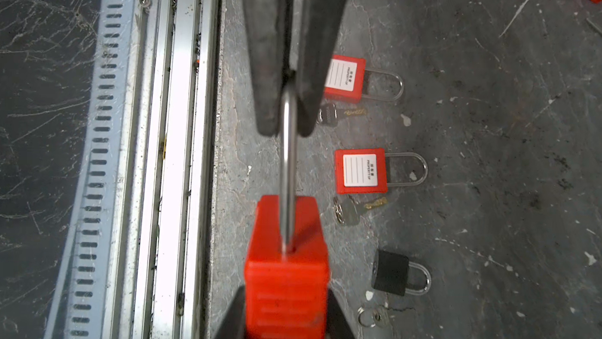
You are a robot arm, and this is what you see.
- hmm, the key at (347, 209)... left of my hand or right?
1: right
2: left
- 1
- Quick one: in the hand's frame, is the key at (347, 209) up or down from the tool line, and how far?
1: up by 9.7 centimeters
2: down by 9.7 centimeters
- 2
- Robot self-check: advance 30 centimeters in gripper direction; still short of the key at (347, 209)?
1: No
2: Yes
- 1
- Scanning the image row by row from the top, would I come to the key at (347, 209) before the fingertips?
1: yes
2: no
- 1
